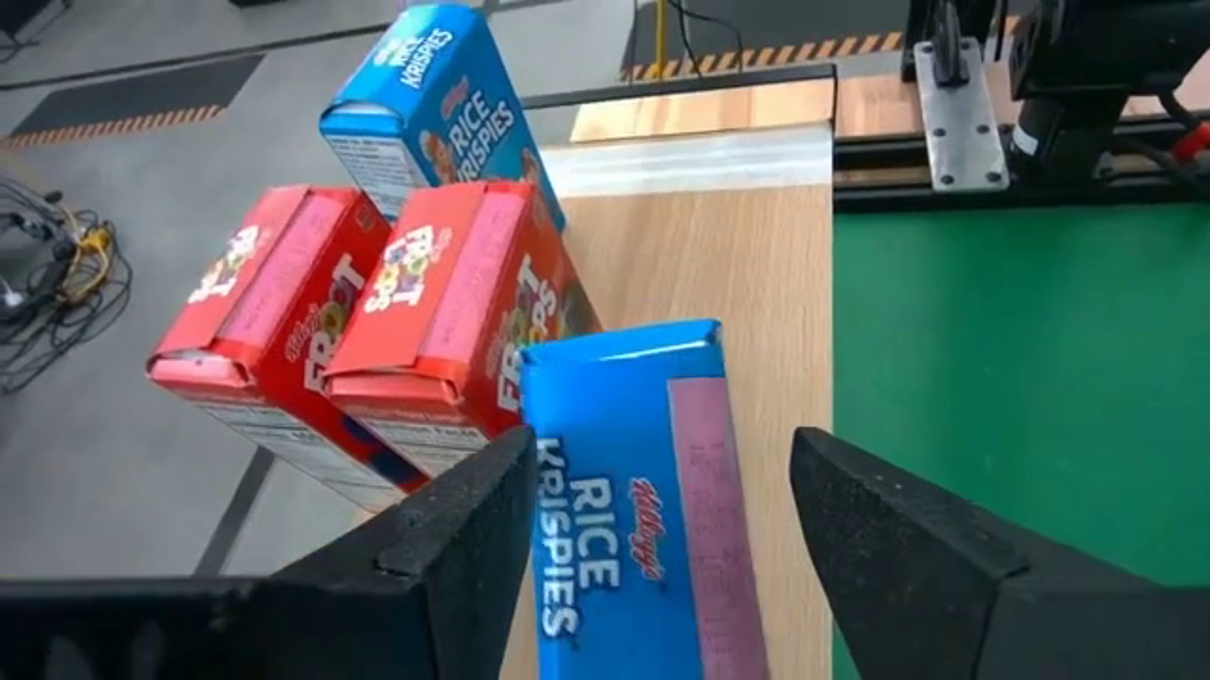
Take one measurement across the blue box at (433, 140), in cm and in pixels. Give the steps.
Actual size: about 7.9 cm
Edges: (352, 174), (518, 105)
Apparent size = sqrt((518 - 352)^2 + (174 - 105)^2) = 180 px
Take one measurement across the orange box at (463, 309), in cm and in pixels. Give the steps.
Actual size: about 7.7 cm
Edges: (366, 424), (545, 214)
Apparent size = sqrt((545 - 366)^2 + (424 - 214)^2) = 276 px
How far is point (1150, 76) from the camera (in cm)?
35.6
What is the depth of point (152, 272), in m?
2.137
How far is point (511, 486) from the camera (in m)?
0.087
